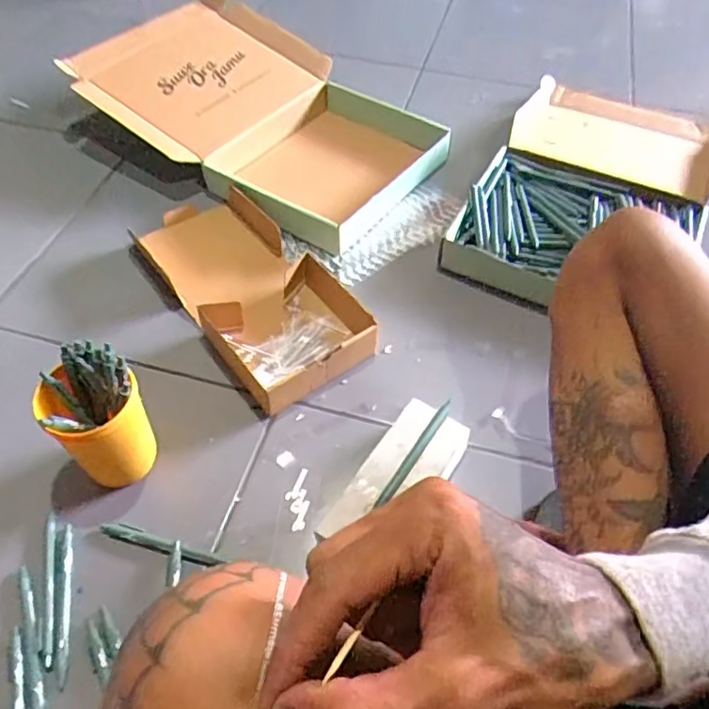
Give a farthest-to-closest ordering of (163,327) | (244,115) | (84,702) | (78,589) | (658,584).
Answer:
(244,115) > (163,327) > (78,589) > (84,702) > (658,584)

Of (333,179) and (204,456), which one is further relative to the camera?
(333,179)

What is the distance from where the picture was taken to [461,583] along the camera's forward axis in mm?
197

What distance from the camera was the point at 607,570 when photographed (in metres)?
0.217

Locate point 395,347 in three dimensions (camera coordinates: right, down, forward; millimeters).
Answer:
(51, -9, 740)

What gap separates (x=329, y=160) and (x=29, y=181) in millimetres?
488

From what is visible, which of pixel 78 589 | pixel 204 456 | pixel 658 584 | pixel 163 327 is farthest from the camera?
pixel 163 327

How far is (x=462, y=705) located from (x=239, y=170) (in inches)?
45.24

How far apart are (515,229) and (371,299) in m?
0.228

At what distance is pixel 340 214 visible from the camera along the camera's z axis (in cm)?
118.9

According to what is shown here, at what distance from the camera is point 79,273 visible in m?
0.802

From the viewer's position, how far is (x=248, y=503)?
597mm

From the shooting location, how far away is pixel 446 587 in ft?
0.652

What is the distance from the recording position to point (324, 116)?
0.999 meters

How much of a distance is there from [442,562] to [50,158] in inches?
36.22

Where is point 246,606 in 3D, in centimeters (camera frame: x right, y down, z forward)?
(-4.2, 9.9, 23.3)

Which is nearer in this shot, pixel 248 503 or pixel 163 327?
pixel 248 503

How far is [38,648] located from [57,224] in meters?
0.603

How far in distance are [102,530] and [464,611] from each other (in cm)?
48.4

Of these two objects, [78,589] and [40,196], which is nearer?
[78,589]

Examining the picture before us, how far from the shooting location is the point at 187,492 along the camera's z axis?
0.644m

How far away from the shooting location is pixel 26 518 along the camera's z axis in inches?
23.26

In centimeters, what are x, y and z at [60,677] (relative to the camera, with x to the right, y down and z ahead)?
(-24.4, 26.9, 49.4)
